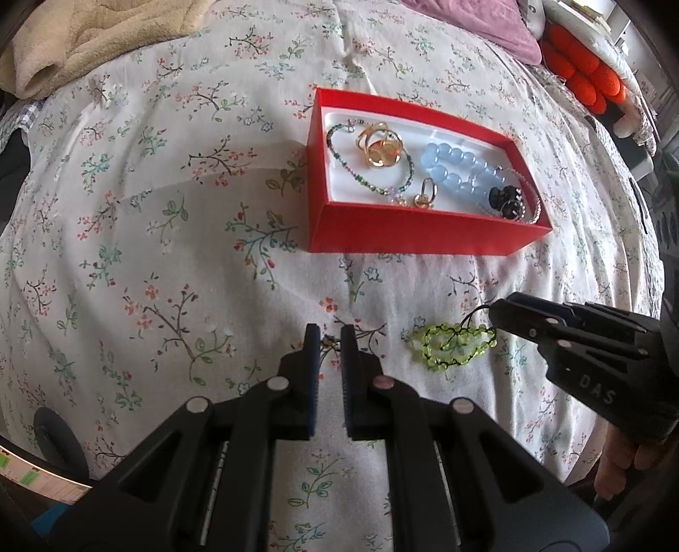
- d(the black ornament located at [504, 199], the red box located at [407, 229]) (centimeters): 8
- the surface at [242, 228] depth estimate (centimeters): 16
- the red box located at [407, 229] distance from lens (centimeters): 14
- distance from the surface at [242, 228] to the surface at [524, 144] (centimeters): 36
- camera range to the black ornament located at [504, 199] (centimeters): 14
